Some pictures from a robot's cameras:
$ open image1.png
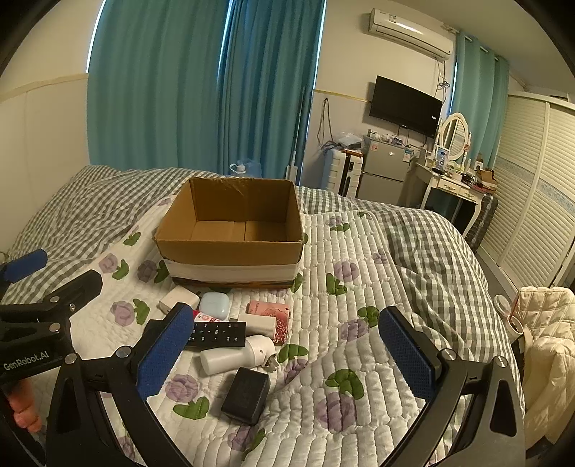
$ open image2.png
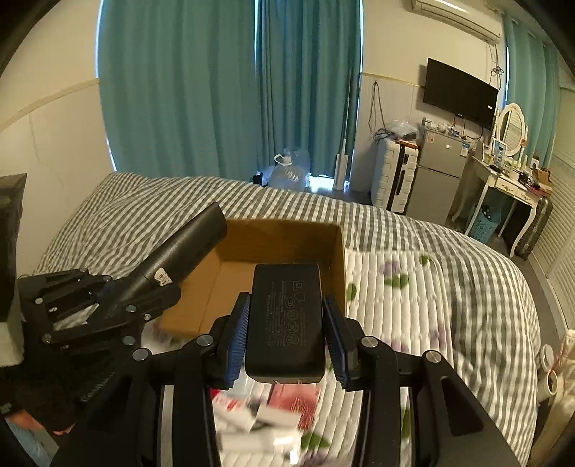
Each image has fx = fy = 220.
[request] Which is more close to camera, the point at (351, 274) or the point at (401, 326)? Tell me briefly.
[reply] the point at (401, 326)
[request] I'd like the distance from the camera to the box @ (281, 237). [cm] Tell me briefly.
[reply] About 35.0 cm from the camera.
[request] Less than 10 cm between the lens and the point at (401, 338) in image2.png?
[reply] no
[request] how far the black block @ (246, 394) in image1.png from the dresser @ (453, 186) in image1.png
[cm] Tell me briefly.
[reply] About 218.1 cm apart.
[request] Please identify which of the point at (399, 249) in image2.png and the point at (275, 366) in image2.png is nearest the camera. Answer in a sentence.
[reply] The point at (275, 366) in image2.png sits closer.
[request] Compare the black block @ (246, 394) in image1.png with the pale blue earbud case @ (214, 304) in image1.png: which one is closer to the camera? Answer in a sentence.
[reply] It looks like the black block is nearer.
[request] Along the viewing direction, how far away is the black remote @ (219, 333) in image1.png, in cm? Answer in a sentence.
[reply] Its depth is about 26.2 cm.
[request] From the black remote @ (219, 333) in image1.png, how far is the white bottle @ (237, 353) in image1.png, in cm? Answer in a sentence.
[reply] That's roughly 3.6 cm.
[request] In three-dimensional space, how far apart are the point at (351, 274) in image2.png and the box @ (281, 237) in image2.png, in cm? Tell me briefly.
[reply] Best guess: 15.2 cm.
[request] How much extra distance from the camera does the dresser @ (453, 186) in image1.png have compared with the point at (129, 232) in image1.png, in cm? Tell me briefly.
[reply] About 117.7 cm further away.
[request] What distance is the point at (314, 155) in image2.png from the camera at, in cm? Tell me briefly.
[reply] About 209.5 cm from the camera.
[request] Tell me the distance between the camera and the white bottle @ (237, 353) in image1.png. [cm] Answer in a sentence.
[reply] It's about 24.8 cm away.
